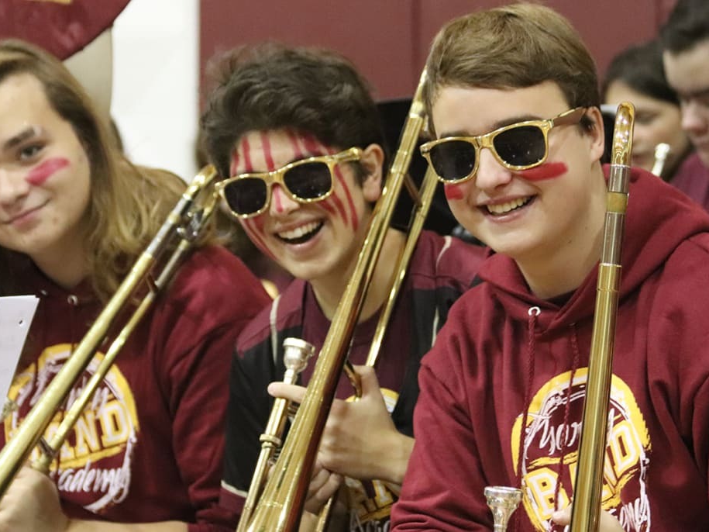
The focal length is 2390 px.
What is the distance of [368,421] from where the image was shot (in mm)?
3993

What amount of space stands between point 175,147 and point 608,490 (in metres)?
5.46

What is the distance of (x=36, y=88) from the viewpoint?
15.9ft

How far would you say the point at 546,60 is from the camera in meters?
3.29

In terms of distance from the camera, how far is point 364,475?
4012 millimetres

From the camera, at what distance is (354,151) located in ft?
14.3

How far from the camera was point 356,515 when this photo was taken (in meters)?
4.20

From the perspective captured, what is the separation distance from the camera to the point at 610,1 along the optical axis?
6.93m

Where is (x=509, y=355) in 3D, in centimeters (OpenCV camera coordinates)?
(23, 13, 349)

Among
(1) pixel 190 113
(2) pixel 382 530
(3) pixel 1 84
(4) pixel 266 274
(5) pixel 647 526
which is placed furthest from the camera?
(1) pixel 190 113

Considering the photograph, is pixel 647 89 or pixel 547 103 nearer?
pixel 547 103

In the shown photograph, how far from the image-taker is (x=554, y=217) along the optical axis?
3.30m

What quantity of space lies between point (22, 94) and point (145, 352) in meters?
0.59

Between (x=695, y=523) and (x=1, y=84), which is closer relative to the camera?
(x=695, y=523)

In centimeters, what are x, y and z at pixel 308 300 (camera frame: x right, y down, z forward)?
(-9, 7, 454)

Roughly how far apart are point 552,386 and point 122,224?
163cm

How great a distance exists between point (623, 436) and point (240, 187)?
1.27 meters

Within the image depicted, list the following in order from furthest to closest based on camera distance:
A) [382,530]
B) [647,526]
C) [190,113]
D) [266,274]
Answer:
[190,113] → [266,274] → [382,530] → [647,526]

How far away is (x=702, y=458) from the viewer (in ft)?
10.1

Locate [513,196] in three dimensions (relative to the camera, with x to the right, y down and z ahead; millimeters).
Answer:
(220, -96, 3317)

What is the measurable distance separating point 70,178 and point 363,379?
107 cm

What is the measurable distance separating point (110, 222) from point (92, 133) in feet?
0.82

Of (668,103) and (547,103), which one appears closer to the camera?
(547,103)
